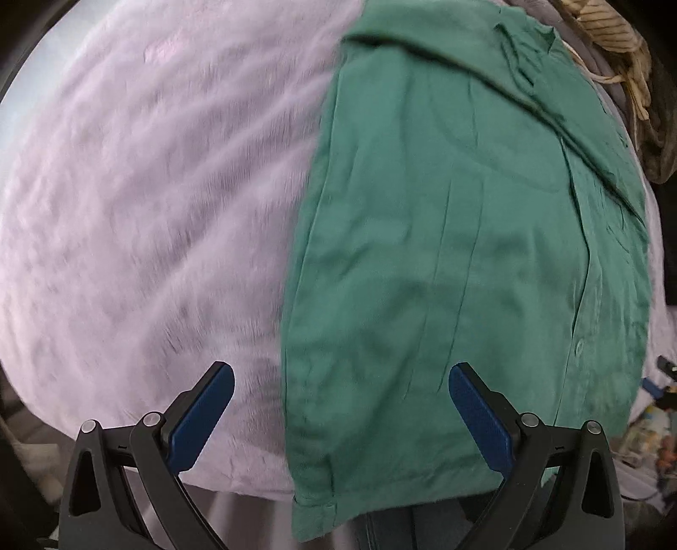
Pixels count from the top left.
> What's the depth to the spot at (259,346)? Tell me briefly.
I'd estimate 13.5 centimeters.
> How far away does the spot at (430,151) sit from the point where this was shot? Tell me briefly.
Maybe 13.5 centimeters.
> Estimate the real-world distance between the green button-up shirt at (465,253) and the lilac plush blanket at (148,211). Tell me briefly.
Approximately 19.6 centimeters.
